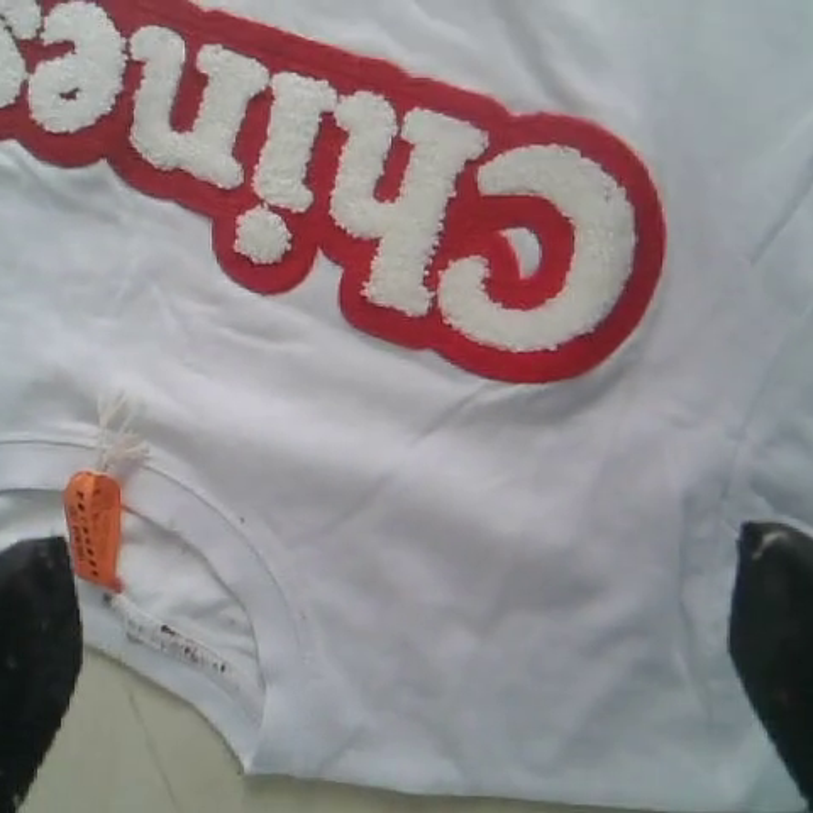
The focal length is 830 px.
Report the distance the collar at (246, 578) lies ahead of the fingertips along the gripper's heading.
approximately 0.160 meters
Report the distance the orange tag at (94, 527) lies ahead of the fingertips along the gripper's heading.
approximately 0.160 meters
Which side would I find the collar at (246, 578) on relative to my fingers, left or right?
left
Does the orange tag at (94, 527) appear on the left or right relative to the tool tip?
left
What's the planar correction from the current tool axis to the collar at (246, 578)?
left 0.056 meters, down 0.108 meters
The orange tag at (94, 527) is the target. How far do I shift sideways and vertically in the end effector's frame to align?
left 0.109 meters, down 0.087 meters
